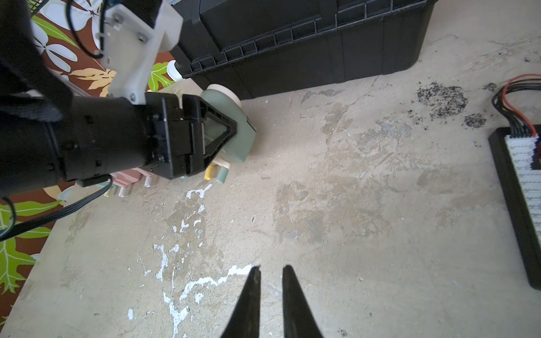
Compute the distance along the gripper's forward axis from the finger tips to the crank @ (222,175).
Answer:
18.5 cm
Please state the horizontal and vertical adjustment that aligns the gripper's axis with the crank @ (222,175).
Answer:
left by 7.2 cm, then down by 4.8 cm
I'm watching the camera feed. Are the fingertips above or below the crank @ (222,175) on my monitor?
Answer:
below
